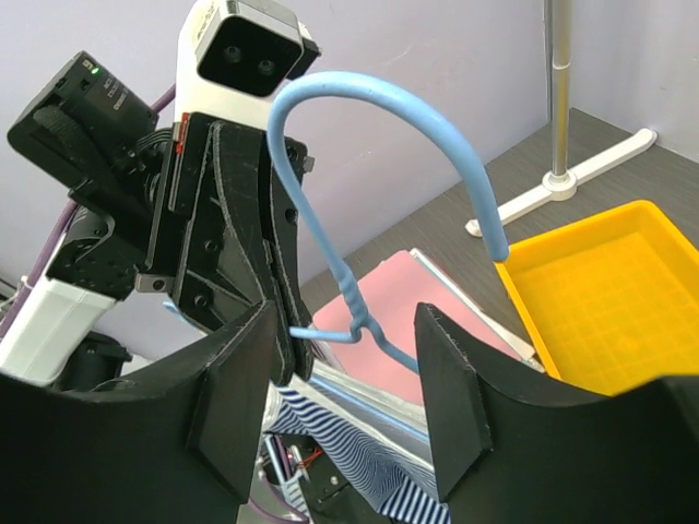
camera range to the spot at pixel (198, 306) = 0.216 m
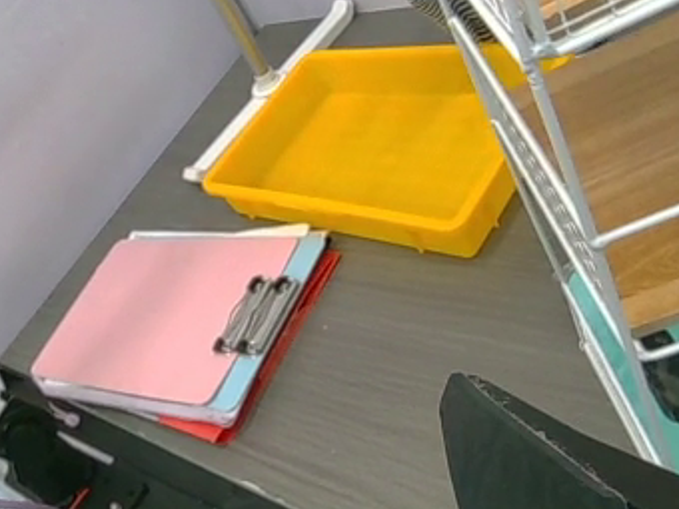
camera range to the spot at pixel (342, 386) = 0.724 m
